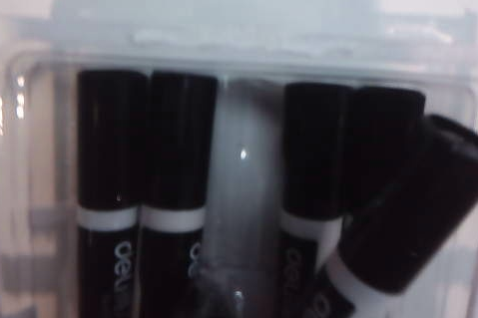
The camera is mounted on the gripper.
### I need the distance between the fingertips and the bare white groove near column 243, row 169.
(A) 0.02 m
(B) 0.01 m
(C) 0.03 m
(D) 0.08 m
(C) 0.03 m

